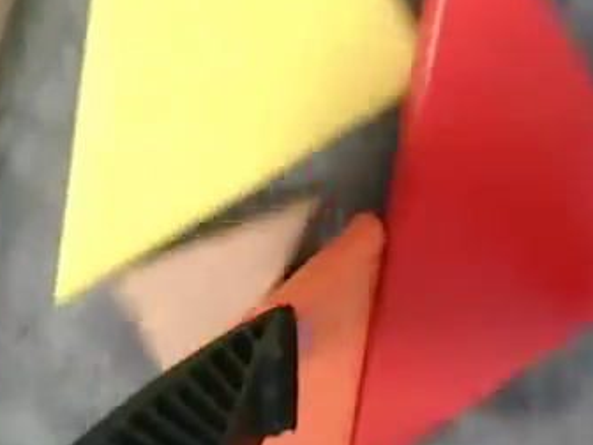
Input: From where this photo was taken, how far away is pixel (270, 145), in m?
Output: 0.117 m
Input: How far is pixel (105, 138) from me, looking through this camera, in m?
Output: 0.117 m
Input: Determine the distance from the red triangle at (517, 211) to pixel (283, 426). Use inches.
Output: 1.8 in
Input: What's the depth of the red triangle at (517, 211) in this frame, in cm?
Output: 11.7 cm
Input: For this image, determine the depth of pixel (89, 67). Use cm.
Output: 11.3 cm
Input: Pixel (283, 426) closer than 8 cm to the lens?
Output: no
